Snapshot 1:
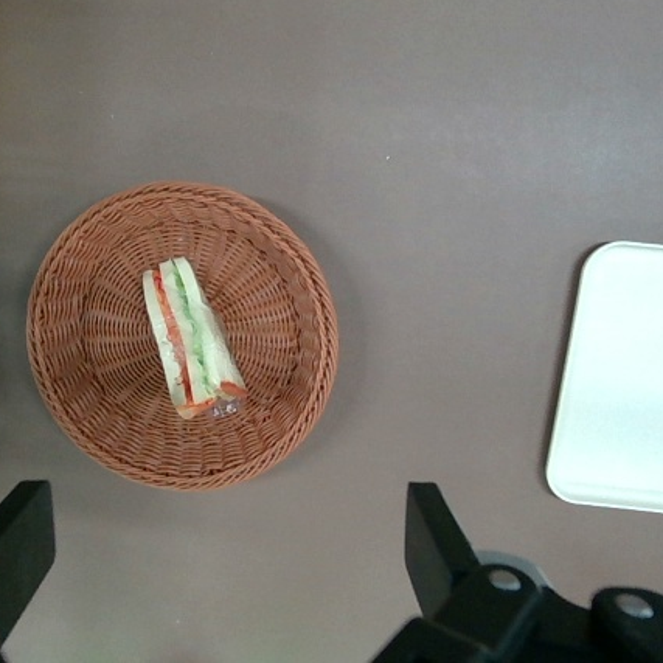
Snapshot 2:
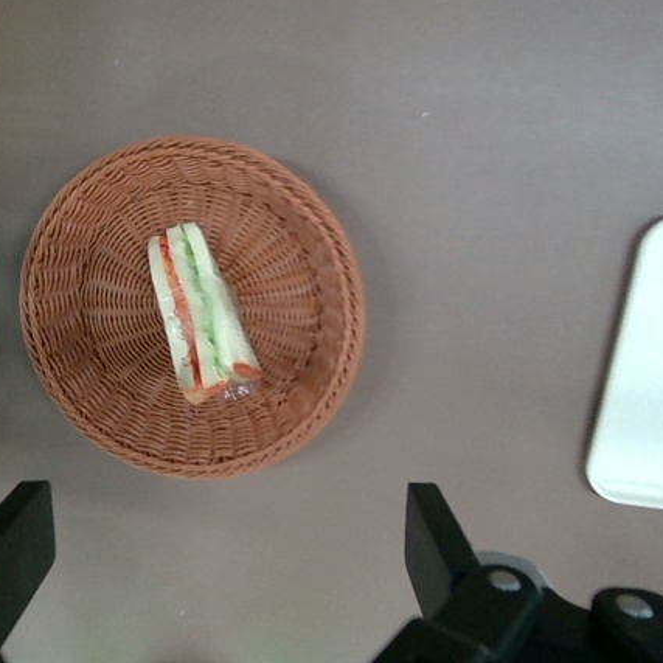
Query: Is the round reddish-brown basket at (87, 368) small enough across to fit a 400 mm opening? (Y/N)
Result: Y
